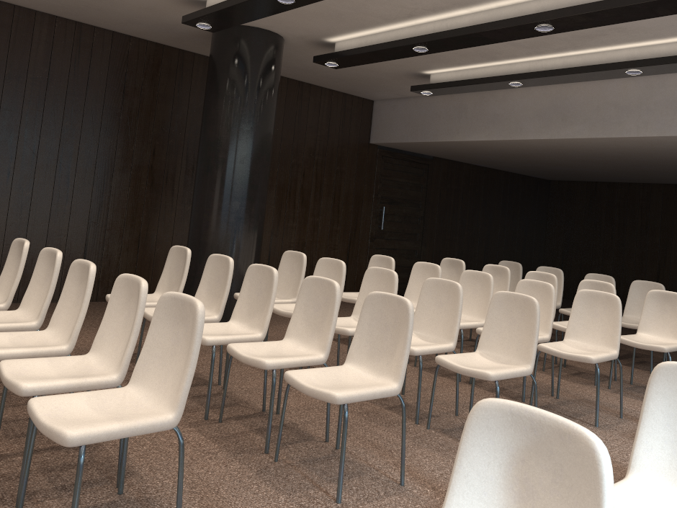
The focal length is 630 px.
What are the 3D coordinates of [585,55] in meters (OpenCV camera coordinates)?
(2.51, -1.99, 6.19)

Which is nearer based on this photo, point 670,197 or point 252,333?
point 252,333

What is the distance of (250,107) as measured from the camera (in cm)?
643

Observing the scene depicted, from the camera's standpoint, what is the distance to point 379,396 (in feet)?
10.5

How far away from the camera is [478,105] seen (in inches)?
332

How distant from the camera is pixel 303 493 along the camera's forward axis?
10.2 ft

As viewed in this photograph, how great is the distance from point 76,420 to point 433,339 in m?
2.81

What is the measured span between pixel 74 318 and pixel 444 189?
8616 mm

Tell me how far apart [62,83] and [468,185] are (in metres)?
7.44

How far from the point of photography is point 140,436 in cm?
357

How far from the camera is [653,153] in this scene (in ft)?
26.4

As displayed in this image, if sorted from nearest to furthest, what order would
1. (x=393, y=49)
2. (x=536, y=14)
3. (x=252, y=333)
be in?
(x=252, y=333), (x=536, y=14), (x=393, y=49)

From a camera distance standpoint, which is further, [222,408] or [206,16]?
[206,16]

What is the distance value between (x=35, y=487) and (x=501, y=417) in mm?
2212

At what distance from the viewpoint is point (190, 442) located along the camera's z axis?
3.56 metres

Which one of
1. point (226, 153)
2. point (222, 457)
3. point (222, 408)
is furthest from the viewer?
point (226, 153)

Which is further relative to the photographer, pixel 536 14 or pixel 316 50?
pixel 316 50

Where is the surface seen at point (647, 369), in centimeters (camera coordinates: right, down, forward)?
(324, 119, 690)

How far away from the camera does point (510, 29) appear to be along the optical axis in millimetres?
4930

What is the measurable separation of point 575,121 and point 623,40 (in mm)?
1773

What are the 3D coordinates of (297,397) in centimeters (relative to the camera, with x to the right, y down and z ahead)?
(-28, 98, 458)

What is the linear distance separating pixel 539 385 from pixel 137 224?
15.8ft

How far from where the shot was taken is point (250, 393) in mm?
4549
